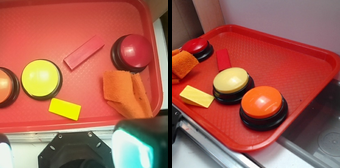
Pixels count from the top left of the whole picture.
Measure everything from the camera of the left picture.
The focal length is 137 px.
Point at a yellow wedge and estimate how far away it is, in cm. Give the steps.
Position in the image: (65, 109)
Edges: (49, 104), (79, 113)
Apparent size = sqrt((79 - 49)^2 + (113 - 104)^2) = 31 px
Physical size ≈ 6.7 cm
Depth = focal length * physical size / apparent size = 137 * 6.7 / 31 = 29.6 cm
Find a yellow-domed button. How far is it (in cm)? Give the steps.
Position in the image: (40, 78)
Edges: (21, 84), (61, 75)
Apparent size = sqrt((61 - 21)^2 + (84 - 75)^2) = 41 px
Physical size ≈ 8.5 cm
Depth = focal length * physical size / apparent size = 137 * 8.5 / 41 = 28.4 cm
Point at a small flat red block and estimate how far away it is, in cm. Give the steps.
Position in the image: (84, 52)
Edges: (67, 65), (102, 39)
Apparent size = sqrt((102 - 67)^2 + (65 - 39)^2) = 44 px
Physical size ≈ 9.6 cm
Depth = focal length * physical size / apparent size = 137 * 9.6 / 44 = 29.9 cm
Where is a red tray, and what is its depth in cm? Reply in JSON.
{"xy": [21, 28], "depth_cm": 31.5}
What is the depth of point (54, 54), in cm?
31.0
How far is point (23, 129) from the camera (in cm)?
28.9
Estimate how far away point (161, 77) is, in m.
0.312
